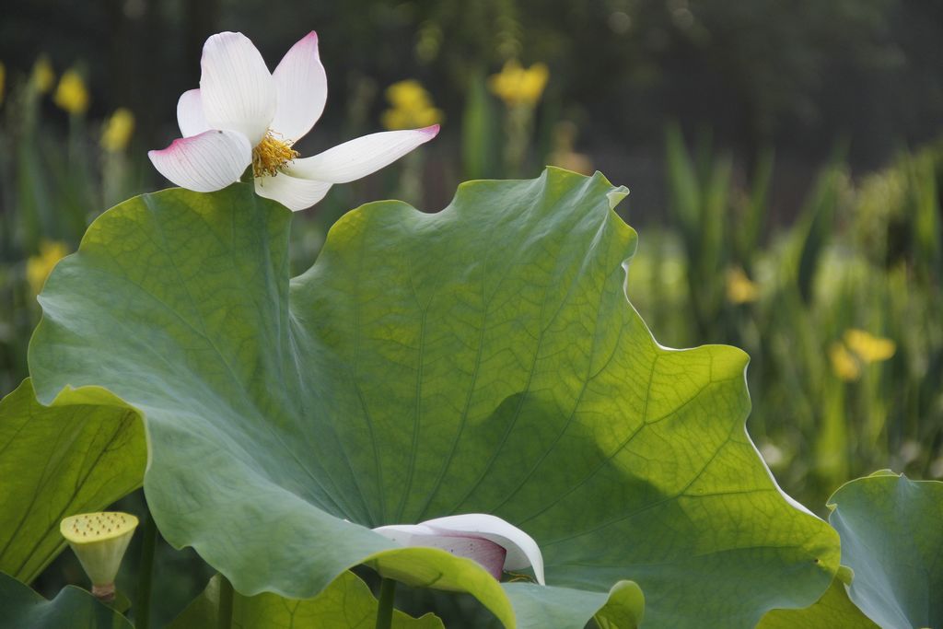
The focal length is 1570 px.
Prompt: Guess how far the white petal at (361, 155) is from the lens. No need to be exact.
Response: 38 inches.

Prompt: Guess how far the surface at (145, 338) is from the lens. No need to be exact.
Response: 35 inches.

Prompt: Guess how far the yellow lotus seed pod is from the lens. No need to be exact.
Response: 33 inches.

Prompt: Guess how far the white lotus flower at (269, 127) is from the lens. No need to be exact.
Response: 38 inches.

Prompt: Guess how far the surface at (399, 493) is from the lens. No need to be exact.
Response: 38 inches.

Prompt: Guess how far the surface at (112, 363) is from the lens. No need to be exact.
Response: 34 inches.

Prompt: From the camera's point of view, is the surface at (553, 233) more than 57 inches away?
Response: No.

